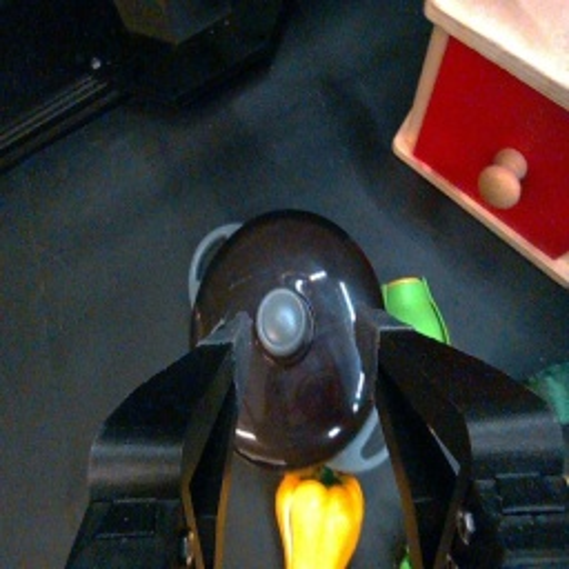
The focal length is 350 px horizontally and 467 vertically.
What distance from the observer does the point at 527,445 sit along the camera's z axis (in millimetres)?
71

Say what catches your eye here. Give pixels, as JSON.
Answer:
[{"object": "lidded pot", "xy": [296, 334]}]

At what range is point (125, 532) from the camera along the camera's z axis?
2.65 inches

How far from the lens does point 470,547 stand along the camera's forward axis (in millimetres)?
74

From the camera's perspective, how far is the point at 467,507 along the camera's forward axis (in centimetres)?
7.4

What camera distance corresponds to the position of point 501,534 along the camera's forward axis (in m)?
0.07

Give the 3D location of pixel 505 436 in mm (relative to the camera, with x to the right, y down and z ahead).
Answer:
(45, 24, 72)

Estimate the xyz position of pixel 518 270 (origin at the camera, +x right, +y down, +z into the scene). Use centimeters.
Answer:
(16.7, -0.7, 24.9)

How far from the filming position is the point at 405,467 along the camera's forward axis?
106mm

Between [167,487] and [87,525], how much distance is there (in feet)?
0.05

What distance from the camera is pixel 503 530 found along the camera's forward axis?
0.07 m

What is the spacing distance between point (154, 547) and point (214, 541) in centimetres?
3.8

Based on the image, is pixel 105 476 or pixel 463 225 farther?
pixel 463 225

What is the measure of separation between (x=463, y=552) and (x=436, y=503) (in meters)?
0.03

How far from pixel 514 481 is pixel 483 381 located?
0.02m

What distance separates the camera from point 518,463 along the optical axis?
0.234 feet

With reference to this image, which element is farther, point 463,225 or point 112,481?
point 463,225

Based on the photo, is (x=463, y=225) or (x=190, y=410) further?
(x=463, y=225)
